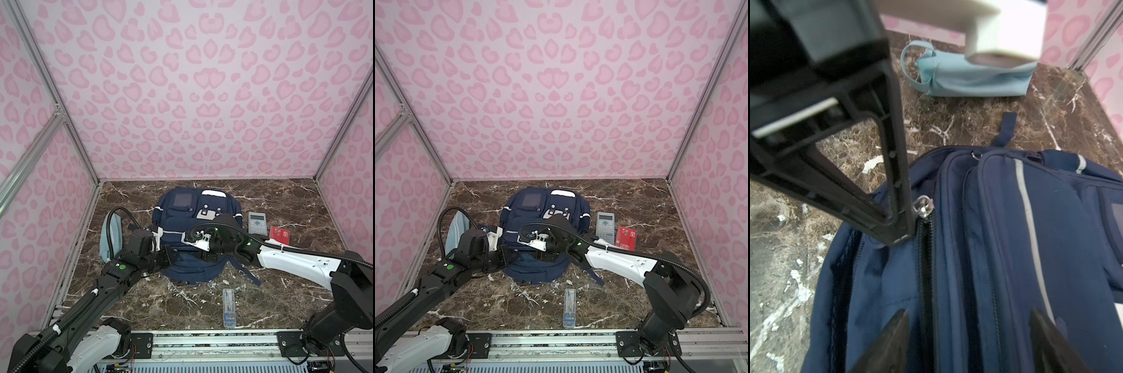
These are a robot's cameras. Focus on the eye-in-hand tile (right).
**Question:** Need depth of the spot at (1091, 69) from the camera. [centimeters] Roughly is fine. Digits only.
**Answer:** 54

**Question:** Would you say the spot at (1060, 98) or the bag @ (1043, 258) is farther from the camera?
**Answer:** spot at (1060, 98)

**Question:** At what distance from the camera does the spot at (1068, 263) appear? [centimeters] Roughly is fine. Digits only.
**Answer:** 16

